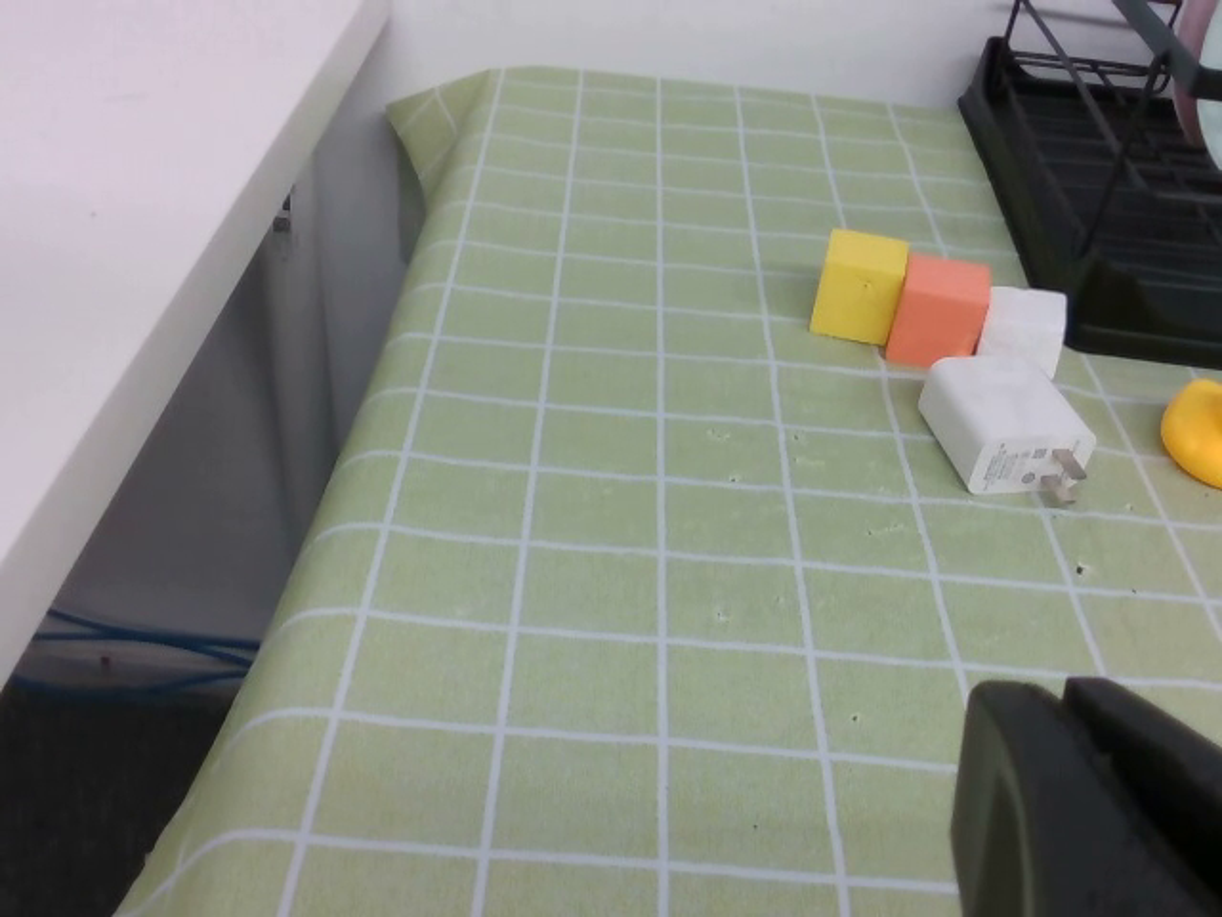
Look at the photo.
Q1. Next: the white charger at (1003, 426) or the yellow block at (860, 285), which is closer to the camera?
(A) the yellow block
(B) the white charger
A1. (B) the white charger

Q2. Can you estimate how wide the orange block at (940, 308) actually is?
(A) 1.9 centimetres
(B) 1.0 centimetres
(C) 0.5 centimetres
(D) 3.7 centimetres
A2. (D) 3.7 centimetres

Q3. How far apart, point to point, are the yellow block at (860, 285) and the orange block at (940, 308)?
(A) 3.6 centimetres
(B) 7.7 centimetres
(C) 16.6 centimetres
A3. (A) 3.6 centimetres

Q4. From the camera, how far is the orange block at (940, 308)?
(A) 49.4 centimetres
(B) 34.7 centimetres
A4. (A) 49.4 centimetres

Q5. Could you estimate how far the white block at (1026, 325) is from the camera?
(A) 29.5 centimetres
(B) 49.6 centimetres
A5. (B) 49.6 centimetres

